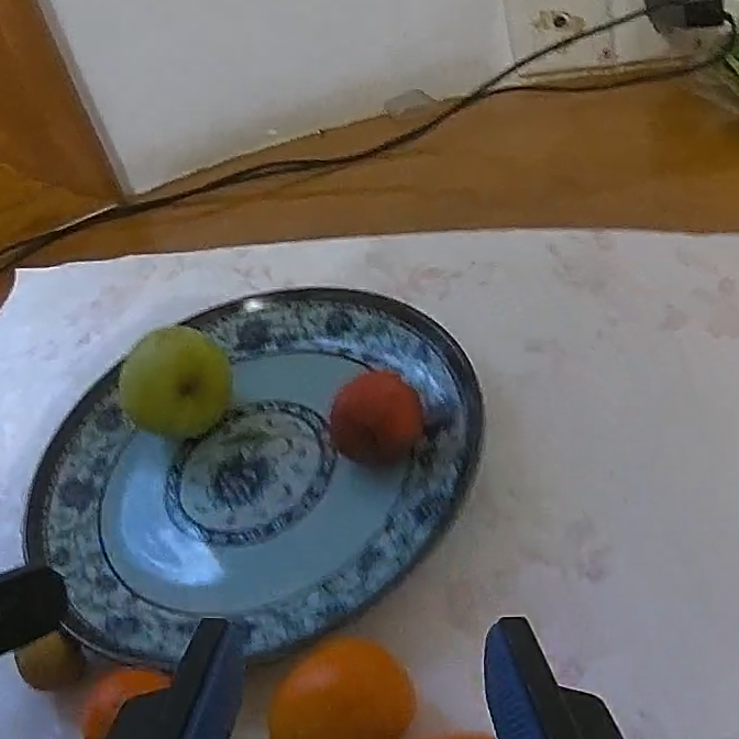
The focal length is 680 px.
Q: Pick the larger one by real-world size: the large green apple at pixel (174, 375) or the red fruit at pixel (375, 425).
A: large green apple
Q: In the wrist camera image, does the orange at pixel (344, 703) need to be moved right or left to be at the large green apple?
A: left
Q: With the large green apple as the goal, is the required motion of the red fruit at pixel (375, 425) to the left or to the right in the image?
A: left
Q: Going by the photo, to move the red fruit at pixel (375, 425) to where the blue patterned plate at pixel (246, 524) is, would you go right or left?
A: left
